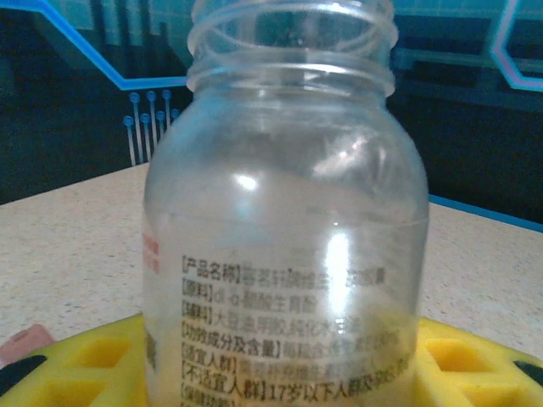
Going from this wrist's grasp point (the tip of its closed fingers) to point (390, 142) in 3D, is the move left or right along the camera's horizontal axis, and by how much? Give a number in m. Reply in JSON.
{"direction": "right", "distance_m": 0.019}

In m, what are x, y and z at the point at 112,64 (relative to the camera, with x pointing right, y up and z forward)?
(-0.260, 0.226, 0.536)

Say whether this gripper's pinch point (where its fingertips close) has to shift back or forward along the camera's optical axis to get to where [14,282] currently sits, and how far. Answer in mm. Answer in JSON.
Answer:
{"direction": "forward", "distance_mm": 228}

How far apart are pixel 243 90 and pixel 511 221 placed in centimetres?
65.6

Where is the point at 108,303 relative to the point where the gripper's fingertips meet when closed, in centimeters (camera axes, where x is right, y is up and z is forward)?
(-15.4, -6.0, 21.4)

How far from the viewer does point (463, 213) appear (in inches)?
21.66

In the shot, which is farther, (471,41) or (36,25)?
(471,41)

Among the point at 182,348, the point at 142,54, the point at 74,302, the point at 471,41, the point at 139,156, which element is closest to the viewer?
the point at 182,348

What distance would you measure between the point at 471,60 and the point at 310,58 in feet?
2.029

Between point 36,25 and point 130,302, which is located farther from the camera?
point 36,25

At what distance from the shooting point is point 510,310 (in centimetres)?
34.0

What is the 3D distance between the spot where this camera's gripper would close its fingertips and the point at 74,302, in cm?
28.7

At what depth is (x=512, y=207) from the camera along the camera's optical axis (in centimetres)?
57.1

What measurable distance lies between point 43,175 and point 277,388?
56.6 centimetres

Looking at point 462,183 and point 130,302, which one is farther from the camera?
point 462,183

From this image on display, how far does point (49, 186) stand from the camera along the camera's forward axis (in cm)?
50.4

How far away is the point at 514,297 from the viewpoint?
1.182ft

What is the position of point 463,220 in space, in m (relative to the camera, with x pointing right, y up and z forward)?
(0.307, -0.029, 0.524)

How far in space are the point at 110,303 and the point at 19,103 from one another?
1.069ft

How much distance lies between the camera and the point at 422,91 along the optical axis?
58.8 cm

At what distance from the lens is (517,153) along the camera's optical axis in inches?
21.32

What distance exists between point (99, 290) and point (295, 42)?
341mm

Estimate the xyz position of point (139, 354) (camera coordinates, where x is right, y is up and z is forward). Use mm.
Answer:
(-26, -30, 64)

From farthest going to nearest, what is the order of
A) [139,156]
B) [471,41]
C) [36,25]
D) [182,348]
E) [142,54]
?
1. [139,156]
2. [142,54]
3. [471,41]
4. [36,25]
5. [182,348]

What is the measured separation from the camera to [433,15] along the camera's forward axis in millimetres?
542

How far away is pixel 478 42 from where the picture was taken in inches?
20.55

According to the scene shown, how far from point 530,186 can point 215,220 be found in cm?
66.7
